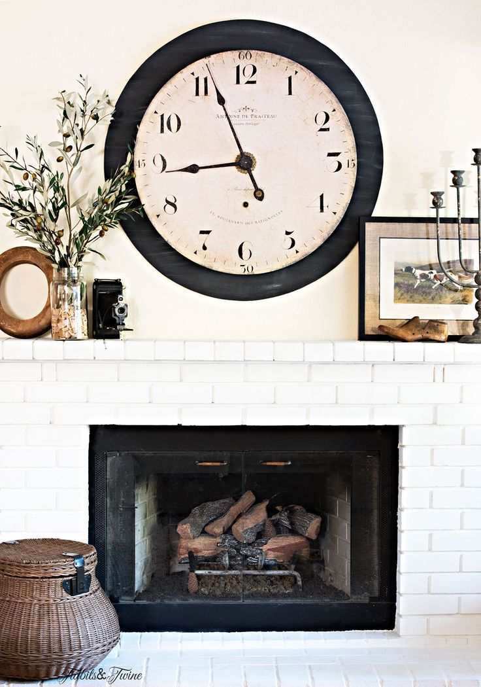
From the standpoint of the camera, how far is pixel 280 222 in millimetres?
2549

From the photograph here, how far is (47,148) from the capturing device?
2514mm

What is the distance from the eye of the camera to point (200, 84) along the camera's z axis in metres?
2.52

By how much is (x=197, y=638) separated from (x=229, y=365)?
91 centimetres

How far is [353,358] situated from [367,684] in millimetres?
970

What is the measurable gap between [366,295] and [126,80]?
108 centimetres

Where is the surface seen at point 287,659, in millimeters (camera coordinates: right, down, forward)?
(148, 998, 2383)

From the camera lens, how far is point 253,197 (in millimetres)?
2543

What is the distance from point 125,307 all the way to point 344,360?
732 mm

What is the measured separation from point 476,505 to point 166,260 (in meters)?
1.32

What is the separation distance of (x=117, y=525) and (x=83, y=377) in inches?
20.2

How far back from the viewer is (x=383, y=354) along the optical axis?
94.7 inches

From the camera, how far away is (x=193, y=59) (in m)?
2.51

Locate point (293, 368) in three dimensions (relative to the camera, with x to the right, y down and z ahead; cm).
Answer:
(17, 8, 246)

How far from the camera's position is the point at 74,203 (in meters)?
2.50

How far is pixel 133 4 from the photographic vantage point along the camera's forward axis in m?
2.50

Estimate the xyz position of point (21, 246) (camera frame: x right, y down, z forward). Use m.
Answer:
(-0.74, -0.33, 2.54)

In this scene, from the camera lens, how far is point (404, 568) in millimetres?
2496
